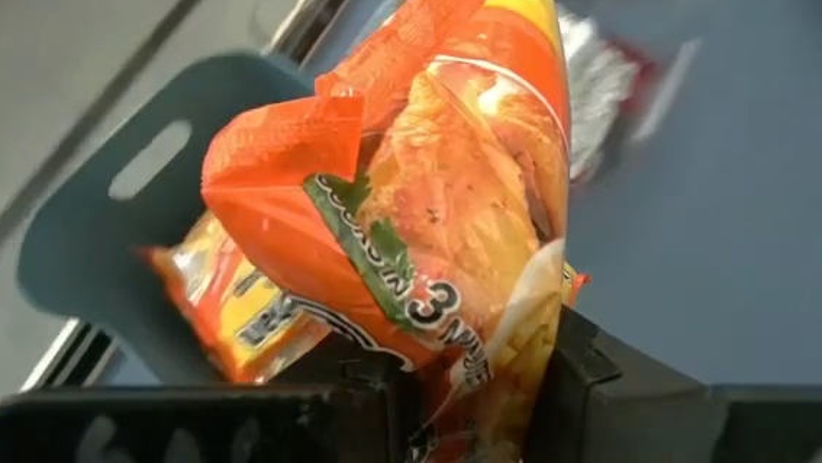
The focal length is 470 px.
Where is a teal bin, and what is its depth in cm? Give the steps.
Location: (103, 231)
Endpoints: (113, 335), (199, 61)
Span in the image = √((199 − 113)² + (335 − 61)²) = 287 px
Physical span ≈ 16.8 cm
Depth = focal length × physical span ÷ span in the image = 470 × 16.8 ÷ 287 = 27.5 cm
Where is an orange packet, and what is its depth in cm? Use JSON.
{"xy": [437, 216], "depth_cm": 6.8}
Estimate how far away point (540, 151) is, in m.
0.076
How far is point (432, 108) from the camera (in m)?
0.077
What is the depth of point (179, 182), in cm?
31.4
